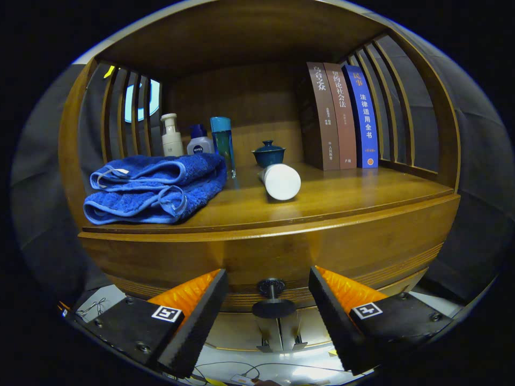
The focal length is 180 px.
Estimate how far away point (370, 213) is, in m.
0.136
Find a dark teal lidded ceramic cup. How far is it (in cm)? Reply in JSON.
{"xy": [269, 153], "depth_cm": 34.1}
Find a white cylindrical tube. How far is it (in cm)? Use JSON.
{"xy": [281, 180], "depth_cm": 17.0}
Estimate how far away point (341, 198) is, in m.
0.168
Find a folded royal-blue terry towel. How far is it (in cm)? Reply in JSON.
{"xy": [155, 188], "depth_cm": 15.0}
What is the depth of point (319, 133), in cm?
29.2
